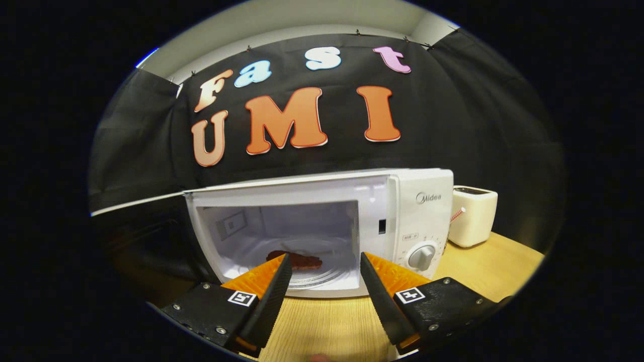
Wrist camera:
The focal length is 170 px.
How far away does the microwave oven at (x=417, y=221) sit from the point where this was shot? Report lengths in inches. Number only.

5.9

How much distance separates the camera from the spot at pixel (x=232, y=161)? Report lengths in inches. Number only.

24.6

Which object lies further away from the lens, the spot at pixel (x=295, y=289) or the spot at pixel (x=218, y=166)?

spot at pixel (x=218, y=166)

